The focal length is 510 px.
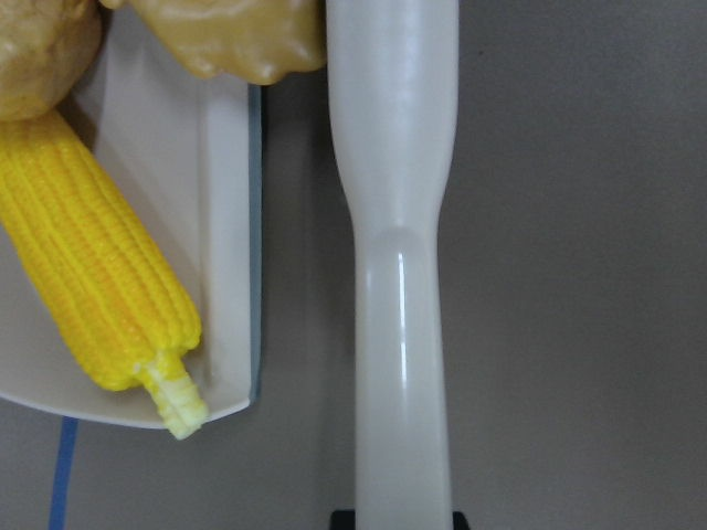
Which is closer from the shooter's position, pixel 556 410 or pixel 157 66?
pixel 556 410

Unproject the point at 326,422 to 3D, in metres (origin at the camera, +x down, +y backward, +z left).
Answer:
(0.076, -0.243, 0.014)

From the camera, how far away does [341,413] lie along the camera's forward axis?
0.240 m

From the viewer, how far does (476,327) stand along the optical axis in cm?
22.1

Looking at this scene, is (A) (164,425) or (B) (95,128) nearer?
(A) (164,425)

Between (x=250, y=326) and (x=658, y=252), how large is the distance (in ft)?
0.581

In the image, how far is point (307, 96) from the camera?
23.1cm

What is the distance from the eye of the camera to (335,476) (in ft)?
0.799

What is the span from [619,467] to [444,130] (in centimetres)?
16.2

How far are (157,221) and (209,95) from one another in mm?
67

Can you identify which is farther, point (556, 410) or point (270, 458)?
point (270, 458)

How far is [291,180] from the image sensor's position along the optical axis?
0.236 m

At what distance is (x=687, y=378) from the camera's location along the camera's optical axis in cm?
20.2

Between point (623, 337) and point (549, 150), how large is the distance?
0.081 m

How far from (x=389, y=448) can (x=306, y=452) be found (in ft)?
0.417

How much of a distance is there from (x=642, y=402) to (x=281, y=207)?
175 millimetres

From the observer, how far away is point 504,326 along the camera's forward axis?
218 millimetres

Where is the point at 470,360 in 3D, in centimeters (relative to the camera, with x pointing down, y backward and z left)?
(4.2, -22.3, -5.0)

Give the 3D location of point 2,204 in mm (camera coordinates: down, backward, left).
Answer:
(-26, -226, 156)

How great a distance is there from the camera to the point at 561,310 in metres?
0.212

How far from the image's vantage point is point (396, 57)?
0.141 meters
